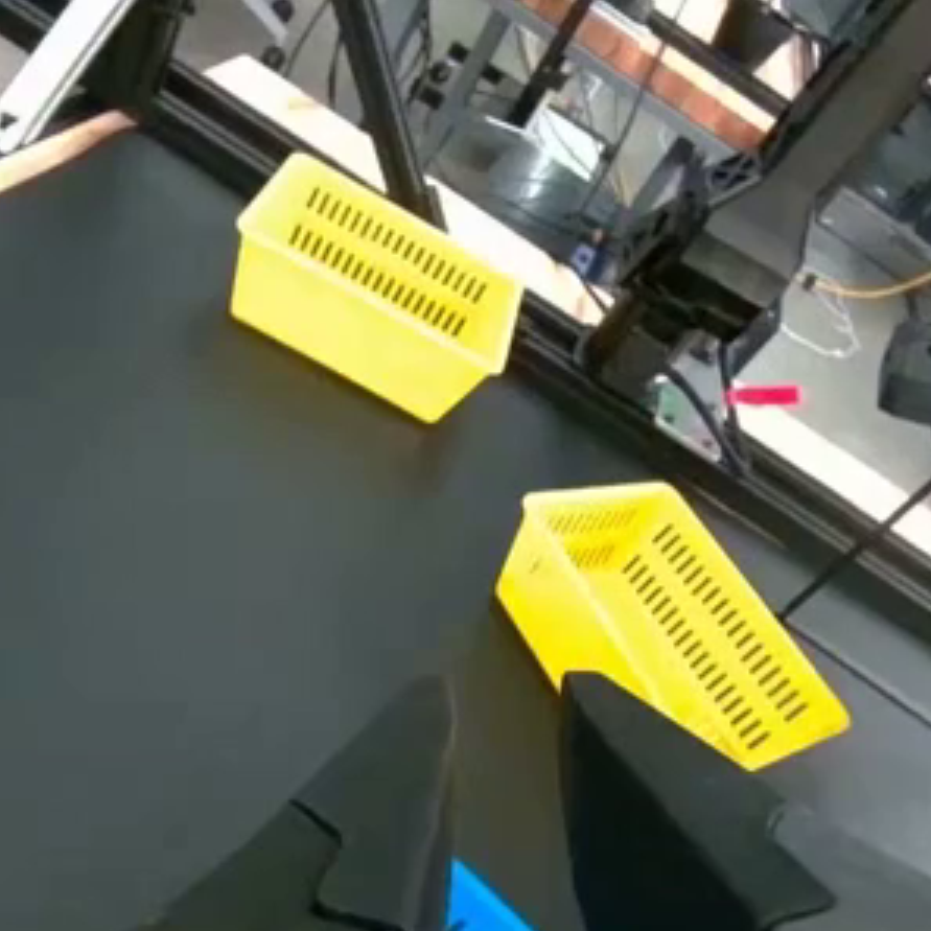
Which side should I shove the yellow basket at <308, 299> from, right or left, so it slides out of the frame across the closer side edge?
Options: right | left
right
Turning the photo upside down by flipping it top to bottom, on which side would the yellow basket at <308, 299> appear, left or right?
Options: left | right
left
